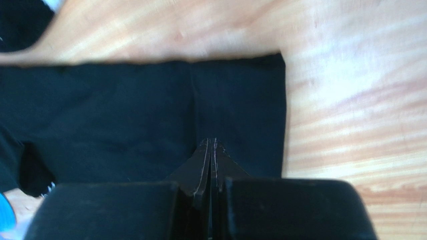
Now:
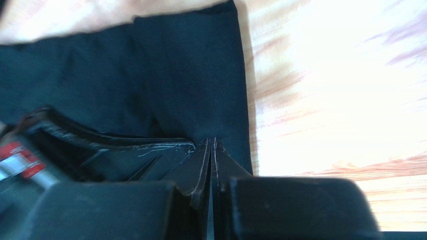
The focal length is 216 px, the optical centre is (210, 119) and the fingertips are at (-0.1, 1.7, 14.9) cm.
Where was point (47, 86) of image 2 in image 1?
[85, 108]
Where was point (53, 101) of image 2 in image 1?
[89, 121]
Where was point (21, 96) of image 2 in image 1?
[55, 114]
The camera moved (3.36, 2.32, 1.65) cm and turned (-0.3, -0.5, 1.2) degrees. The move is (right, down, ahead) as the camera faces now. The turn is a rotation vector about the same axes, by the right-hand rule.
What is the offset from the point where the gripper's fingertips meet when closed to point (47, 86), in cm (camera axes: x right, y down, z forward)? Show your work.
Same point in image 1: (85, 108)
Lens distortion: small
Corrected for the turn = (85, 108) rotated by (0.3, 0.5, -1.2) degrees = (87, 110)
Shift in x = 87 − 47 = 40 px
Pixels from centre = 87 − 210 = -123 px
Depth = (focal length × move right − pixels from centre × move ahead) / shift = (216 × 3.36 − (-123) × 1.65) / 40 = (725.76 − (-202.95)) / 40 = 928.71 / 40 = 23.2 cm
Right of the camera ≈ -17.8 cm
Down from the camera ≈ -3.5 cm
Offset = (right, down, depth) − fingertips = (-17.8, -3.5, 23.2) − (-0.1, 1.7, 14.9) = (-17.7, -5.2, 8.3) cm
Would closing now pinch that exact spot? no
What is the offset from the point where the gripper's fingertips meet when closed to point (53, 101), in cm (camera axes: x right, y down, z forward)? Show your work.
Same point in image 1: (89, 121)
Lens distortion: small
Corrected for the turn = (89, 121) rotated by (0.3, 0.5, -1.2) degrees = (92, 122)
Shift in x = 92 − 53 = 39 px
Pixels from centre = 92 − 210 = -118 px
Depth = (focal length × move right − pixels from centre × move ahead) / shift = (216 × 3.36 − (-118) × 1.65) / 39 = (725.76 − (-194.7)) / 39 = 920.46 / 39 = 23.6 cm
Right of the camera ≈ -17.4 cm
Down from the camera ≈ -2.0 cm
Offset = (right, down, depth) − fingertips = (-17.4, -2.0, 23.6) − (-0.1, 1.7, 14.9) = (-17.3, -3.7, 8.7) cm
Would closing now pinch that exact spot? no
